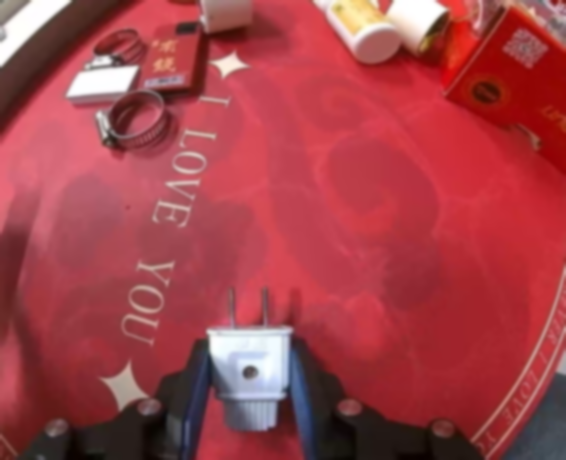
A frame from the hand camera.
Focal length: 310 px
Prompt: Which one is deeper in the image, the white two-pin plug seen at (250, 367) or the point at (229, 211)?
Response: The point at (229, 211), it's more distant.

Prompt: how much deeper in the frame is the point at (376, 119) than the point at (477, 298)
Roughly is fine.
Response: Roughly 24 millimetres farther from the camera.

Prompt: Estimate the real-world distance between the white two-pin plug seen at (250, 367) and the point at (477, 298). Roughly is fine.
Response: I'd say 129 millimetres.

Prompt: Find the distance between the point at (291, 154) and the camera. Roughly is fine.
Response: Around 158 millimetres.

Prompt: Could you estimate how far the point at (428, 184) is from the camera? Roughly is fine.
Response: Estimated at 161 millimetres.

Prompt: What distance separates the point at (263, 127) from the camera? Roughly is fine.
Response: It's 162 millimetres away.

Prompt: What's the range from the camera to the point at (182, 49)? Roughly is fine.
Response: Maybe 164 millimetres.

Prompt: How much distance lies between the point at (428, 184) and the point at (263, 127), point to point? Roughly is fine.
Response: Best guess: 96 millimetres.

